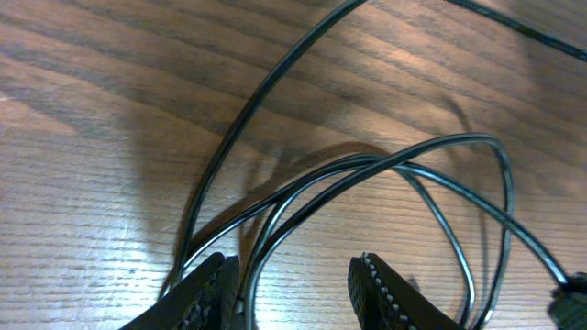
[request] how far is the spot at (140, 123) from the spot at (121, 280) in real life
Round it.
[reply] About 0.06 m.
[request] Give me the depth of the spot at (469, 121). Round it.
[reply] About 0.16 m.
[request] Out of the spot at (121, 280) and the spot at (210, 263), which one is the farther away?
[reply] The spot at (121, 280).
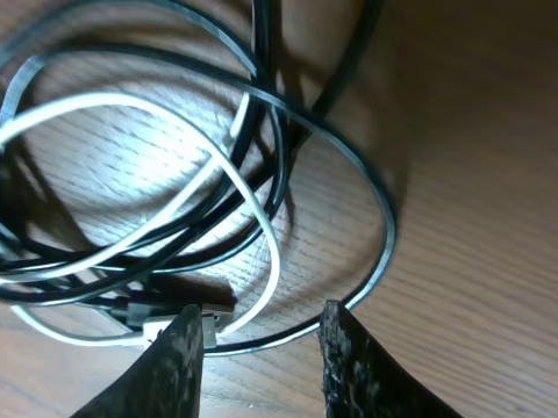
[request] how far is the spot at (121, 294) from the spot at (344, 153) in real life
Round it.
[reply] About 0.10 m.
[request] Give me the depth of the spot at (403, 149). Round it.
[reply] About 0.12 m.
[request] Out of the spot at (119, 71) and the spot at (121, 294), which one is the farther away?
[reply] The spot at (121, 294).
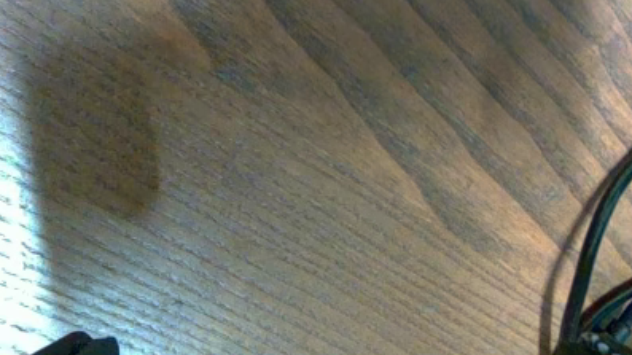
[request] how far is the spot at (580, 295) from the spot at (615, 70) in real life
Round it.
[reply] About 0.07 m.
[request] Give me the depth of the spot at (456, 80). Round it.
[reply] About 0.14 m.
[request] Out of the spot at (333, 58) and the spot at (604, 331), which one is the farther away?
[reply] The spot at (604, 331).
